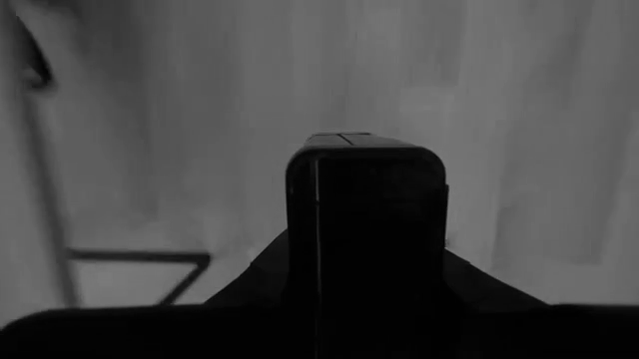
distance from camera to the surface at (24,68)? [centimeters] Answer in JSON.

{"estimate_cm": 29.2}

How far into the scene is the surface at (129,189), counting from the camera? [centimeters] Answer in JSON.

{"estimate_cm": 30.7}

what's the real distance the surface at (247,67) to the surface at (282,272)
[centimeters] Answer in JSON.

{"estimate_cm": 23.6}

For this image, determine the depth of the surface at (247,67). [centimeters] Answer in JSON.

{"estimate_cm": 26.8}

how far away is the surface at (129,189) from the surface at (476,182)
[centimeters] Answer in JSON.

{"estimate_cm": 31.7}

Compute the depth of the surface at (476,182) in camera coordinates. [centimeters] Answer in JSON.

{"estimate_cm": 27.1}

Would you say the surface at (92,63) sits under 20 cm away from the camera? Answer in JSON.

{"estimate": false}

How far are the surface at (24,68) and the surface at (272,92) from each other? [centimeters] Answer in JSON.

{"estimate_cm": 23.2}

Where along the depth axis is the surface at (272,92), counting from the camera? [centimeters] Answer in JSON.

{"estimate_cm": 27.1}

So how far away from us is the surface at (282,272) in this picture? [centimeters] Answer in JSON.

{"estimate_cm": 7.0}

